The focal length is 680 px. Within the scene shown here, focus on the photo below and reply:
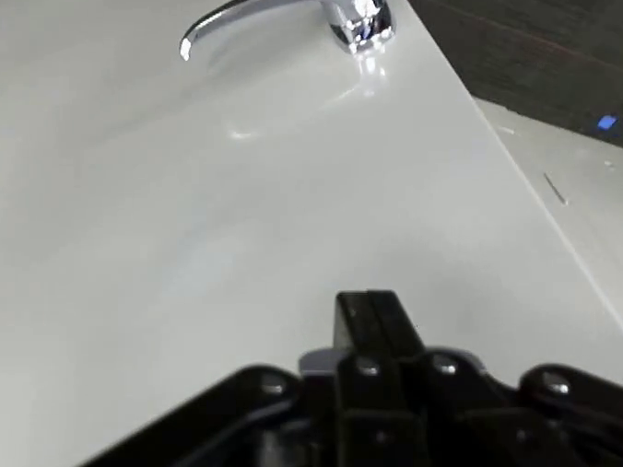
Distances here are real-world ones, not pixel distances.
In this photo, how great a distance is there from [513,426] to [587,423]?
0.78 inches

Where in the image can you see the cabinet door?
(62, 251)

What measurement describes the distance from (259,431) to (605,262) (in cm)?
97.7

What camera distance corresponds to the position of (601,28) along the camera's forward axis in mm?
1312

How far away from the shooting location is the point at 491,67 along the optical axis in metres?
1.322

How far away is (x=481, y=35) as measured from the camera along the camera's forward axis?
1276 mm

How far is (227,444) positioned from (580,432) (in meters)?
0.059

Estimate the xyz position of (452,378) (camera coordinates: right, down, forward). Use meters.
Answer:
(0.026, 0.027, 0.127)

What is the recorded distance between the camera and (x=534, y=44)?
1307 mm

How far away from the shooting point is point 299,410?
0.119 m

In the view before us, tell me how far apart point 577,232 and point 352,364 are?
3.239 feet

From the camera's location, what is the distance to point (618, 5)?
1287mm

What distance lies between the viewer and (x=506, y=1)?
4.075ft

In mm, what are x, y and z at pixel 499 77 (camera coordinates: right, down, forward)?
(352, -294, 1341)

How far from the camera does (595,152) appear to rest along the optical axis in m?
1.406
